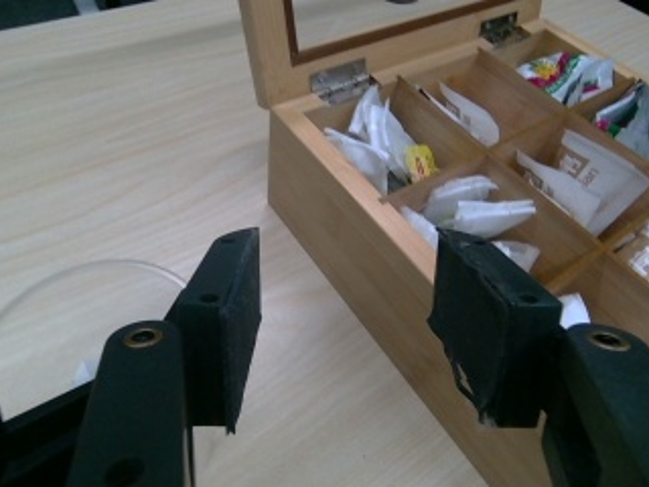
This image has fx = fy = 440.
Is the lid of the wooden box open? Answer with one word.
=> Yes
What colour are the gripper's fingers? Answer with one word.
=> Black
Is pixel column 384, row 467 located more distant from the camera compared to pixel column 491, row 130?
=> No.
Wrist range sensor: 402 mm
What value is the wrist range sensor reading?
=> The wrist range sensor is reading 402 mm.
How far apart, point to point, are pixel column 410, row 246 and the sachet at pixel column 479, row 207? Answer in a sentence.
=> It's about 4.6 cm.
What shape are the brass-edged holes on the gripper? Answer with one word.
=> Round
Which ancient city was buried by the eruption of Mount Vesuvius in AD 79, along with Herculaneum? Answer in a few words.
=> The Roman city of Pompeii
